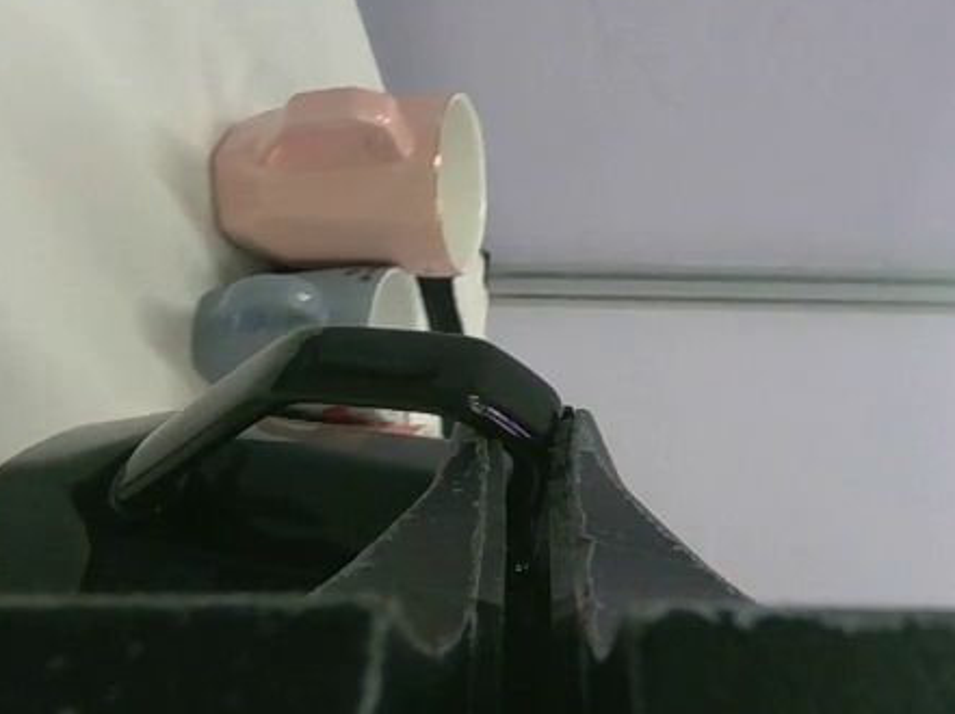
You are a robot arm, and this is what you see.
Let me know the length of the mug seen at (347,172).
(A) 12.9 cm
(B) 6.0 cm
A
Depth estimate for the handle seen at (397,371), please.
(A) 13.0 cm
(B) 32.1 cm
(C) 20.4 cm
A
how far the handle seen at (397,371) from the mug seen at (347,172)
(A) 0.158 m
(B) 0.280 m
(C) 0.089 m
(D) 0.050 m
B
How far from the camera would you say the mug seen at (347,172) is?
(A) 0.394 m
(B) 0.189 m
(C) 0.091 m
A
